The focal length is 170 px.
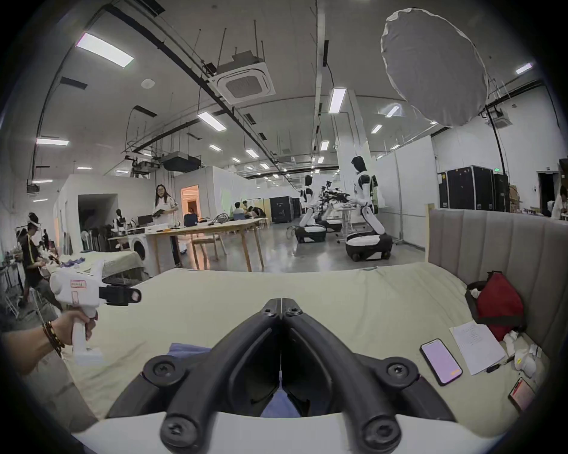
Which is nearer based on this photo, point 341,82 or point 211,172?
point 341,82

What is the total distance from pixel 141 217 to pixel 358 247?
293.73 inches

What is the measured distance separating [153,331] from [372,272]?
3.709ft

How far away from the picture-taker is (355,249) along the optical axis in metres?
2.285

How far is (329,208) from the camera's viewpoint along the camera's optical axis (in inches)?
190.04

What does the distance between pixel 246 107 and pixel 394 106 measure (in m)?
6.321

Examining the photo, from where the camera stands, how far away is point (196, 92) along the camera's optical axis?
12.722 feet

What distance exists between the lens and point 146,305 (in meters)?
0.640

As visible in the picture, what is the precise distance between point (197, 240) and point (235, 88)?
9.946 feet

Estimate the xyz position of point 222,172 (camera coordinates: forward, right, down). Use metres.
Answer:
(7.332, -2.862, -2.537)

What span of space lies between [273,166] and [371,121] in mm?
5319

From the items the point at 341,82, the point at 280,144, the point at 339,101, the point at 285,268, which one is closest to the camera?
the point at 285,268

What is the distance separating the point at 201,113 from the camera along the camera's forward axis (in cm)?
321.4

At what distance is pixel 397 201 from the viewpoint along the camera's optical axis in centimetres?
281.8

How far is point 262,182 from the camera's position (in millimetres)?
8458

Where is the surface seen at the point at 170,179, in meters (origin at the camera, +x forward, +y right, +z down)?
(6.850, -5.465, -2.311)

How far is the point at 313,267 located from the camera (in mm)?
2376

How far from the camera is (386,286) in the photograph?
70.3 cm

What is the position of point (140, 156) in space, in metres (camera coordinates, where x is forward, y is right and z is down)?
(4.877, -5.799, -2.855)

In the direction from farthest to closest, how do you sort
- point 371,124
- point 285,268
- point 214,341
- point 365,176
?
point 371,124
point 285,268
point 365,176
point 214,341

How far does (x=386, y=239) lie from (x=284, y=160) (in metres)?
7.478

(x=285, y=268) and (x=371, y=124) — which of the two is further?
(x=371, y=124)

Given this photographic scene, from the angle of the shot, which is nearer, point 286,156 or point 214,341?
point 214,341
